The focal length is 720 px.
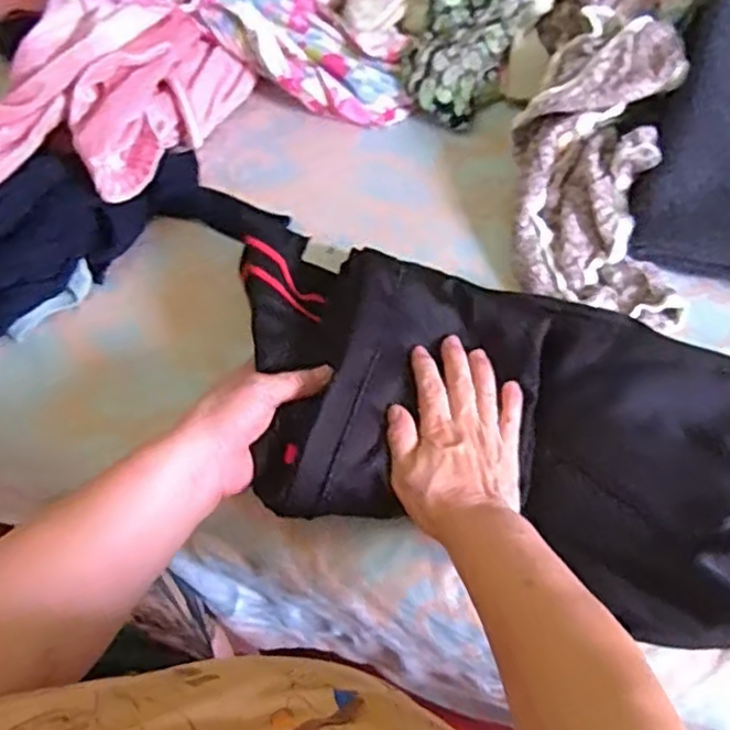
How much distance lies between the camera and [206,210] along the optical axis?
2.448 ft

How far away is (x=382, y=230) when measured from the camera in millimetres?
703

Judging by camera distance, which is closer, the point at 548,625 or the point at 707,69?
the point at 548,625

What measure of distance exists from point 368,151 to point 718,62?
1.063ft

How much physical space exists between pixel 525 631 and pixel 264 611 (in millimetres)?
415

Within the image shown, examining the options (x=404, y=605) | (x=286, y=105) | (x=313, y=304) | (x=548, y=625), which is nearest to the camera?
(x=548, y=625)

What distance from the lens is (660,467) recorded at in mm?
518

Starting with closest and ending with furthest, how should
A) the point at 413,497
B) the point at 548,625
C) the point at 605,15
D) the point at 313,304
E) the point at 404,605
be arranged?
the point at 548,625 < the point at 413,497 < the point at 404,605 < the point at 313,304 < the point at 605,15

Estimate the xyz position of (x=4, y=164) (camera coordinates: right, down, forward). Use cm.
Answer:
(-29.6, -15.9, 66.4)

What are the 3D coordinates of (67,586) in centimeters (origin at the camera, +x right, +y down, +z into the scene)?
(-18.0, 13.7, 43.8)

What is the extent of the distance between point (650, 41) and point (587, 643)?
0.543 m

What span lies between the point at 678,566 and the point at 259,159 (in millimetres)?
550

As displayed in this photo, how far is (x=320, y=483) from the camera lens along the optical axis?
0.512 metres

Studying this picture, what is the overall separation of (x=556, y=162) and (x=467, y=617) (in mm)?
399

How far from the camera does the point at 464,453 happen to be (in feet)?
1.698

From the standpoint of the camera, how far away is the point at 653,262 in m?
0.627

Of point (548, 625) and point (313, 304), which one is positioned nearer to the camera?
point (548, 625)

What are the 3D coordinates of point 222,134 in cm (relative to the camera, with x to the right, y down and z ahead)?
(-13.7, -22.2, 78.4)

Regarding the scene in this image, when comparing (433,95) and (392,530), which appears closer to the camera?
(392,530)

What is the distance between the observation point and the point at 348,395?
0.523 meters

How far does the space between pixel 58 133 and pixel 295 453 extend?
0.373 meters

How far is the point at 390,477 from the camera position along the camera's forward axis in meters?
0.516

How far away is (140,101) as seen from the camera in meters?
0.679
